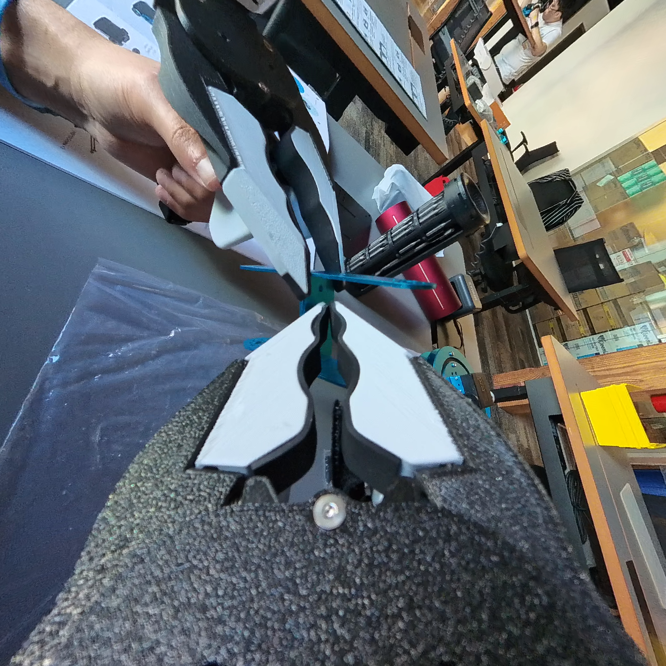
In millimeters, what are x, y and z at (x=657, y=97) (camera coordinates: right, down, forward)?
(4173, -3028, 3590)

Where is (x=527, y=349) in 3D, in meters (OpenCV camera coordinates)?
(2.377, 0.205, 3.411)

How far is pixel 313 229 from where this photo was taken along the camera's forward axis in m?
0.169

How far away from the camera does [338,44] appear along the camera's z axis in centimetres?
70.9

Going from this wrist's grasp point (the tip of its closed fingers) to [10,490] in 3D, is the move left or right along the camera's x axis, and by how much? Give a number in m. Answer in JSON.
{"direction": "left", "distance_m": 0.174}

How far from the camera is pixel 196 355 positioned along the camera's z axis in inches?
9.23

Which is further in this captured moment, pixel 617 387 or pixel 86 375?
pixel 617 387

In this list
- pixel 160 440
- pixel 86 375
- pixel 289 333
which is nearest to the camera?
pixel 160 440

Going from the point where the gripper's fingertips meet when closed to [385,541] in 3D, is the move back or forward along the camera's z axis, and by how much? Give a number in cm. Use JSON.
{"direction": "back", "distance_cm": 10.5}

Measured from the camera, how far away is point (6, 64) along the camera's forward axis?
17.4 centimetres

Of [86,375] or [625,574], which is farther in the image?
[625,574]

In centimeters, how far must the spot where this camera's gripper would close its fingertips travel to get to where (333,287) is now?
1.5

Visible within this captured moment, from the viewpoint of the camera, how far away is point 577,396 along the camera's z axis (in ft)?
3.355

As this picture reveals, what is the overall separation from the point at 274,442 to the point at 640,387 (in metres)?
2.605

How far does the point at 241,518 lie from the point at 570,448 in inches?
52.50

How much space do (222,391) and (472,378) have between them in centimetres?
30.5

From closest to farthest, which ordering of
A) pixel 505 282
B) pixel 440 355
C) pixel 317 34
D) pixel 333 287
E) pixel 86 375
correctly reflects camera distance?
pixel 333 287, pixel 86 375, pixel 440 355, pixel 317 34, pixel 505 282

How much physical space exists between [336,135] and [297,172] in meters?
0.428

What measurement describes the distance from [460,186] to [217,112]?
22.1 cm

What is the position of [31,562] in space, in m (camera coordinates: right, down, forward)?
(-0.160, 0.122, 0.149)

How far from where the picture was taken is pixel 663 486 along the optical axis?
2979 mm

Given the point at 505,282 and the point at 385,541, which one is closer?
the point at 385,541

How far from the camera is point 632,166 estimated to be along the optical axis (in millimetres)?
3631

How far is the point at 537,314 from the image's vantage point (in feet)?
12.625

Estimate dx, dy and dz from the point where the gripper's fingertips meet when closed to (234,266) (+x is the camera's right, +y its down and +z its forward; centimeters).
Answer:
(-10.0, -5.2, 13.4)

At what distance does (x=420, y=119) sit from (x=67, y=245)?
1.012 meters

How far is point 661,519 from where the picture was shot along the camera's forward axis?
1245 millimetres
